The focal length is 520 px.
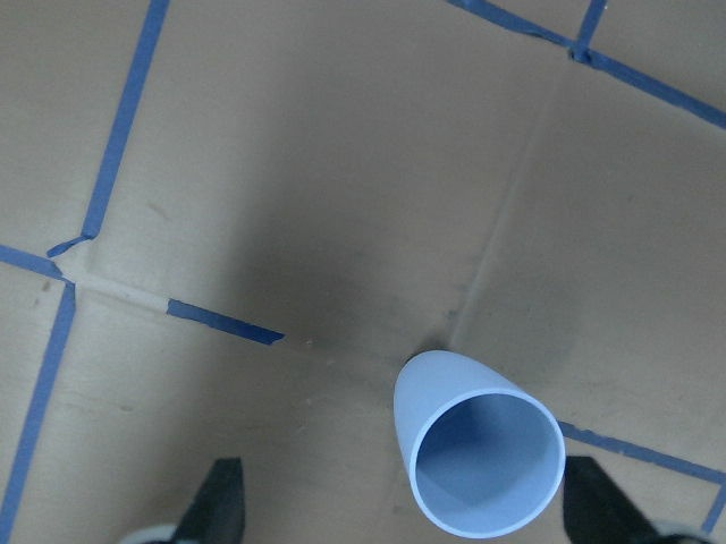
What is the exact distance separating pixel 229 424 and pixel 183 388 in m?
0.039

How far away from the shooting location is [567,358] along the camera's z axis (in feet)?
1.208

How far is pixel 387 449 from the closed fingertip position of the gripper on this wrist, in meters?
0.213

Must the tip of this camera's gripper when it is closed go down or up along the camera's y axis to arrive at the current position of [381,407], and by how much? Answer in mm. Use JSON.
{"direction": "down", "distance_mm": 34}

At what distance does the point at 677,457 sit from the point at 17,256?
1.554 ft

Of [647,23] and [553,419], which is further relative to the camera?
[647,23]

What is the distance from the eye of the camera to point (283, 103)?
0.320 metres

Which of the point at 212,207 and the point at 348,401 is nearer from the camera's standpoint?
the point at 212,207

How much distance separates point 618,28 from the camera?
13.26 inches

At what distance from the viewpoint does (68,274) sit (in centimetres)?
32.0

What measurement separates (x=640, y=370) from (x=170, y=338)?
325 millimetres

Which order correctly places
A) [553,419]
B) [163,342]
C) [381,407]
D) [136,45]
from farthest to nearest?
[381,407], [163,342], [136,45], [553,419]

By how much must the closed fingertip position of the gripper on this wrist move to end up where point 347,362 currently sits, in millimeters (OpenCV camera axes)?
(-25, 2, 189)

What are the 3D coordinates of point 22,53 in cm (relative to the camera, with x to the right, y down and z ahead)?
(-19.8, -12.5, 29.8)

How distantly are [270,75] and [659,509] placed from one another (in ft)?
1.371

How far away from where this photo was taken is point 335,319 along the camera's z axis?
344 mm

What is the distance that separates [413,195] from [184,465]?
9.18 inches

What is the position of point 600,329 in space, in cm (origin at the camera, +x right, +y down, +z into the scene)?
(16.3, 4.1, 36.8)

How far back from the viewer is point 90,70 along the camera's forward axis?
0.998 feet

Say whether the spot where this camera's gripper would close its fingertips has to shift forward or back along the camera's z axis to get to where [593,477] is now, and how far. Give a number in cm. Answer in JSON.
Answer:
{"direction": "back", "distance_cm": 3.0}

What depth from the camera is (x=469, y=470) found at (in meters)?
0.315

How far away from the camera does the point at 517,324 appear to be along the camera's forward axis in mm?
360

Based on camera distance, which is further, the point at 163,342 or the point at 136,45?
the point at 163,342

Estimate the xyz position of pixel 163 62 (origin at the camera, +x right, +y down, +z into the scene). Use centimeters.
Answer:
(-12.0, -12.3, 30.8)

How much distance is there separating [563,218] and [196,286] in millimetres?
244

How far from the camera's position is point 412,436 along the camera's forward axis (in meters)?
0.260

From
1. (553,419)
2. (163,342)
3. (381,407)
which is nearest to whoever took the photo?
(553,419)
